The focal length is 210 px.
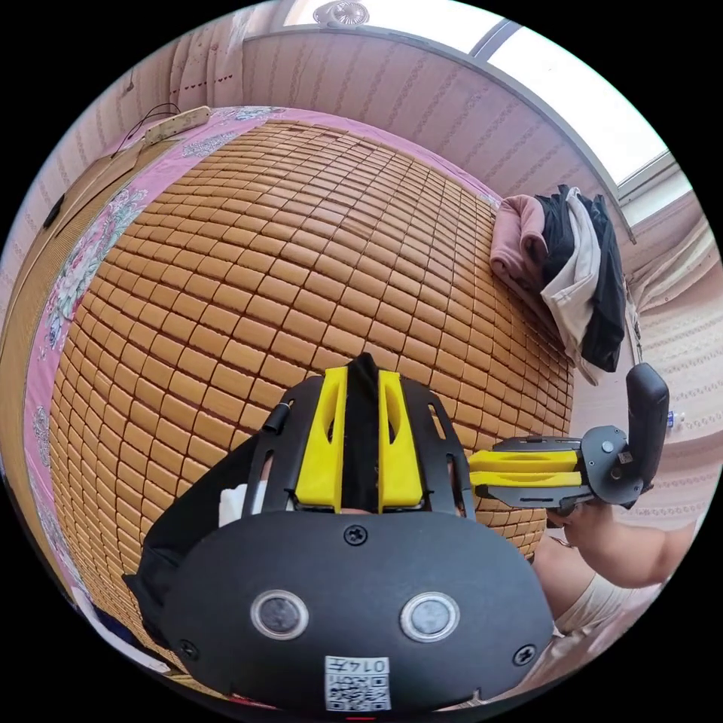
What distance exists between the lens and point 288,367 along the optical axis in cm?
18.2

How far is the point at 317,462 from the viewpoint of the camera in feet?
0.232

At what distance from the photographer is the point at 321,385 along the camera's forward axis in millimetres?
104

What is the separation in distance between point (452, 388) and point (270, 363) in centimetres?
18.9

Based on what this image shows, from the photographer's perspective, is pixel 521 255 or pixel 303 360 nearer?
pixel 303 360

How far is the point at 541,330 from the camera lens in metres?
0.310

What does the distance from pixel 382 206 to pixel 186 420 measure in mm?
352

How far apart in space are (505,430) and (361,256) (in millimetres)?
284

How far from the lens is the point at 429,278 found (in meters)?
0.247

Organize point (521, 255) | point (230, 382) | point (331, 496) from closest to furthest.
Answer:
1. point (331, 496)
2. point (230, 382)
3. point (521, 255)

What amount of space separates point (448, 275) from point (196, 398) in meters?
0.321

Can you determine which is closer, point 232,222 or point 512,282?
point 232,222

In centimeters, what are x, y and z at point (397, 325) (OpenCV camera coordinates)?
(3.5, -4.7, 22.1)

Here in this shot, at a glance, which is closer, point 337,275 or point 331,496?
point 331,496

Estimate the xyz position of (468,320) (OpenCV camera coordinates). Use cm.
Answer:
(13.5, -6.5, 25.3)

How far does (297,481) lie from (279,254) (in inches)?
8.79

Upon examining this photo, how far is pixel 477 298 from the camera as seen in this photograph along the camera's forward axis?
267 mm

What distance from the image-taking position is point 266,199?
0.207 meters

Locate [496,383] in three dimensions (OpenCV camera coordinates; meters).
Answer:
(0.173, 0.018, 0.247)

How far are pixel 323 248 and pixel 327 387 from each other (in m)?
0.185

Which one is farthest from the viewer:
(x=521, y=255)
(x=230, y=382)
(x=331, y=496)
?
(x=521, y=255)

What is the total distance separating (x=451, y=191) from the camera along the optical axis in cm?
32.1

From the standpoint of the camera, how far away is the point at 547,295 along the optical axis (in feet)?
0.692
